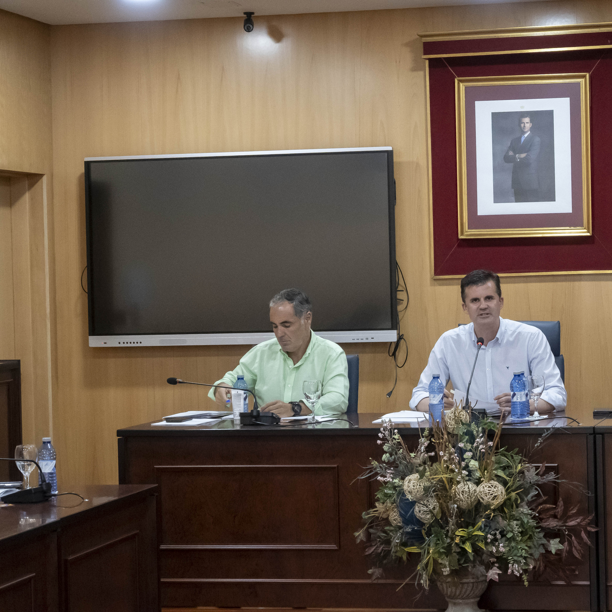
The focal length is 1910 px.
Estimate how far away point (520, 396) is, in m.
8.174
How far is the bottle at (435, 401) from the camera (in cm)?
825.2
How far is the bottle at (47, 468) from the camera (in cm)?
707.0
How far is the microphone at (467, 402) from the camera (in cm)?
837.0
